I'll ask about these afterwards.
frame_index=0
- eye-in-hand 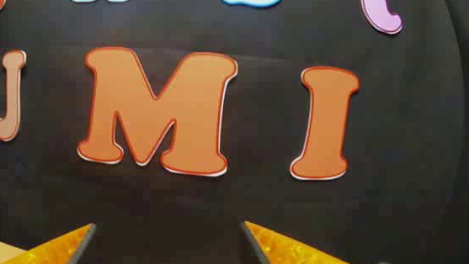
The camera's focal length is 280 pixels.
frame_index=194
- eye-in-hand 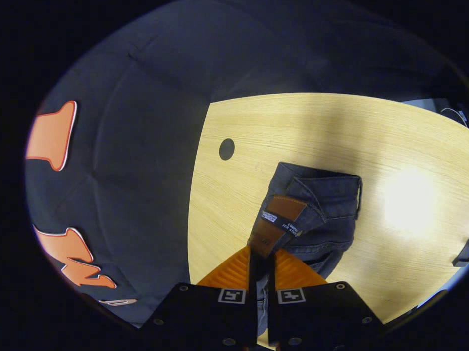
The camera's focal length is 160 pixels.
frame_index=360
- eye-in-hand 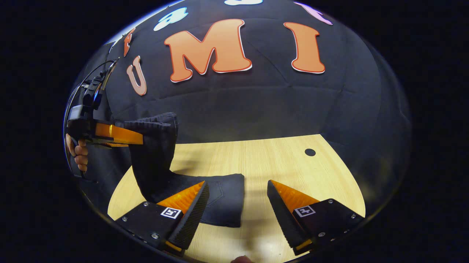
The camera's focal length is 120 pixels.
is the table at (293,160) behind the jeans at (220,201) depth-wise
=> Yes
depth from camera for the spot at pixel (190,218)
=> Looks like 0.071 meters.
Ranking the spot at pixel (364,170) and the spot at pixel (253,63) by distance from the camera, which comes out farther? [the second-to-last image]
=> The spot at pixel (253,63) is further.
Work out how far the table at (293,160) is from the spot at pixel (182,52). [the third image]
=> roughly 0.684 meters
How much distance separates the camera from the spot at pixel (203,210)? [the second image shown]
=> The spot at pixel (203,210) sits about 0.449 meters away.
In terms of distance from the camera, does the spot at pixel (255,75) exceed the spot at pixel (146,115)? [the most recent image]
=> No
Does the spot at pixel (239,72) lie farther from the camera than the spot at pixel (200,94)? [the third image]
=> No
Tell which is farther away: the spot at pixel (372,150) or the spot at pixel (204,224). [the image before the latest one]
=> I'd go with the spot at pixel (204,224).
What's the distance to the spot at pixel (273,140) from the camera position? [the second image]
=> The depth is 0.287 meters.
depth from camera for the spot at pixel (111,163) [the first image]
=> The depth is 0.561 meters.
